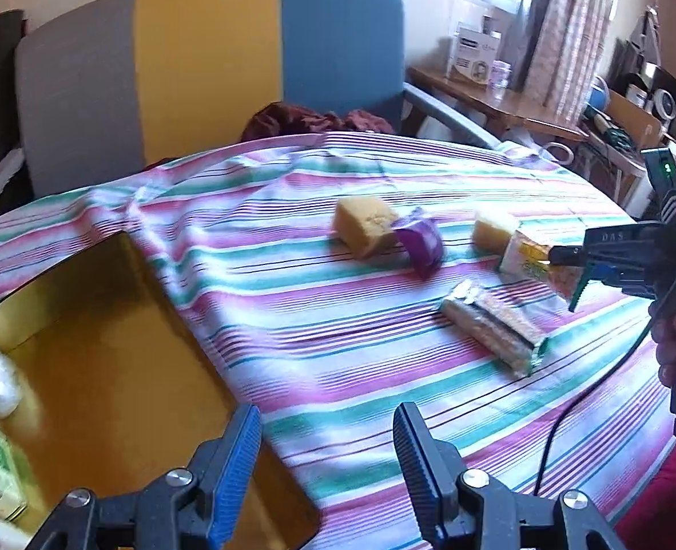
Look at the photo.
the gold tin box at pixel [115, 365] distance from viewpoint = 23 cm
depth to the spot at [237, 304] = 27 cm
